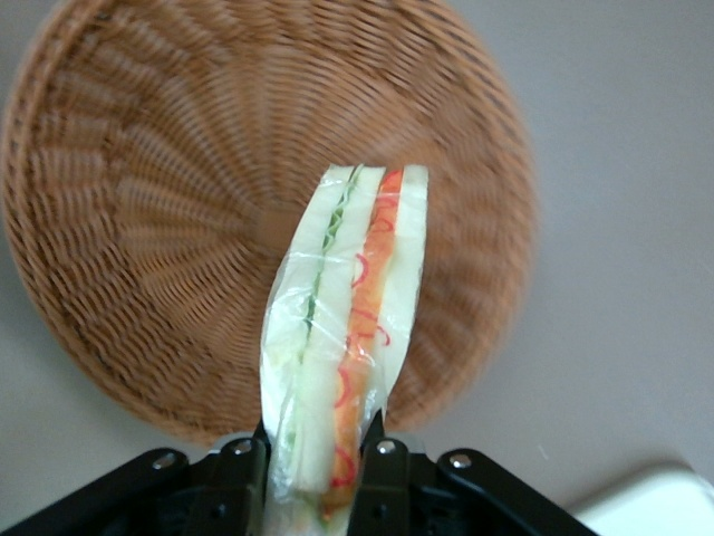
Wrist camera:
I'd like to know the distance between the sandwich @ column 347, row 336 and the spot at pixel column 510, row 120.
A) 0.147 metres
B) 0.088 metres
A
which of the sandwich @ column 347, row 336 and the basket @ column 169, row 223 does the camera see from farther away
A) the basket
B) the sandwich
A
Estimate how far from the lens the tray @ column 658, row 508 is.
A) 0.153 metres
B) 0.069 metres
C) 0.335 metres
C
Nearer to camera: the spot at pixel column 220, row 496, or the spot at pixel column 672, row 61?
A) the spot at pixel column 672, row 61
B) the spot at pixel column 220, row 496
B
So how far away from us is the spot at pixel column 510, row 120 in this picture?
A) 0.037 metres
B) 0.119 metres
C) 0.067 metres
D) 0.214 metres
D
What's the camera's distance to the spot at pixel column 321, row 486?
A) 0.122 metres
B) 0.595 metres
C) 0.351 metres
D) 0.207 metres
A
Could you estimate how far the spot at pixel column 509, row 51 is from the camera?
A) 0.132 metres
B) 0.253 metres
B
